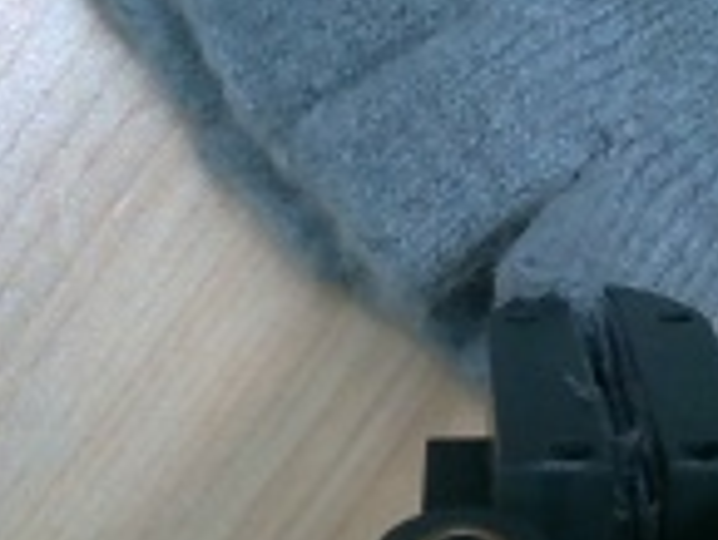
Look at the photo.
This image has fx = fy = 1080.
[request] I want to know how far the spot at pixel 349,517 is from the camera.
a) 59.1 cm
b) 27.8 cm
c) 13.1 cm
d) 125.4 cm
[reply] c
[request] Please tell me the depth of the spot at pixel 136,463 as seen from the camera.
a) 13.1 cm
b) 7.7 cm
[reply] a
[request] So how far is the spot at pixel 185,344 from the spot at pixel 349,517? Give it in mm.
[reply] 29 mm
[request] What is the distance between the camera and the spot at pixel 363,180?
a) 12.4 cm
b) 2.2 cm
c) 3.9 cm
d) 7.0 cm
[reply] a
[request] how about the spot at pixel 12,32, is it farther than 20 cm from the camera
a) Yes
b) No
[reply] b
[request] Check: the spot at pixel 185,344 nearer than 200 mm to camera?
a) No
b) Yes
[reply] b
